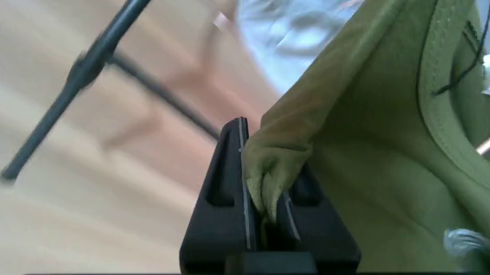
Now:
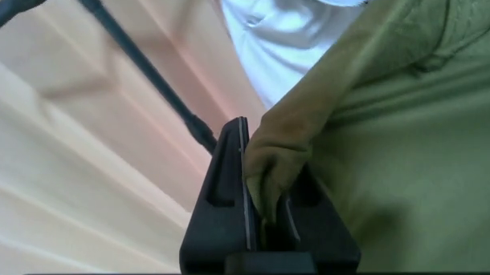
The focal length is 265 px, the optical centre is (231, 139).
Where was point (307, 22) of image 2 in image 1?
[324, 36]
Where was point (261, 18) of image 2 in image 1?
[280, 39]
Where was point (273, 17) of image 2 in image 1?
[291, 36]
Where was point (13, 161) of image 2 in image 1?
[89, 199]
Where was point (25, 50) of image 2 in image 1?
[85, 108]
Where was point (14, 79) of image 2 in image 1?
[81, 134]
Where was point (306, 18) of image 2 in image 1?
[323, 33]
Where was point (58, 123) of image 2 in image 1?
[119, 163]
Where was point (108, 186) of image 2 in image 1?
[168, 208]
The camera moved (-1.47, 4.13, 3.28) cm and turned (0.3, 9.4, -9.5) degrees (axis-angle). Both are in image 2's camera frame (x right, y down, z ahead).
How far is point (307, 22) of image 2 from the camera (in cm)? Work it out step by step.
Match in image 1: (324, 36)
Lens distortion: small
With the camera's turn undone = (324, 36) rotated by (-0.3, -9.4, 9.5) degrees = (292, 55)
Disparity in y = 55 - 22 = 33 px
Pixels from centre = 55 - 139 = -84 px
Depth = (focal length · move down - pixels from centre · move ahead) / disparity = (265 · 4.13 - (-84) · 3.28) / 33 = (1094.45 - (-275.52)) / 33 = 1369.97 / 33 = 41.5 cm
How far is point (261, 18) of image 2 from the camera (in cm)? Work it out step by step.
Match in image 1: (280, 39)
Lens distortion: small
With the camera's turn undone = (280, 39) rotated by (-0.3, -9.4, 9.5) degrees = (251, 48)
Disparity in y = 48 - 18 = 30 px
Pixels from centre = 48 - 139 = -91 px
Depth = (focal length · move down - pixels from centre · move ahead) / disparity = (265 · 4.13 - (-91) · 3.28) / 30 = (1094.45 - (-298.48)) / 30 = 1392.93 / 30 = 46.4 cm
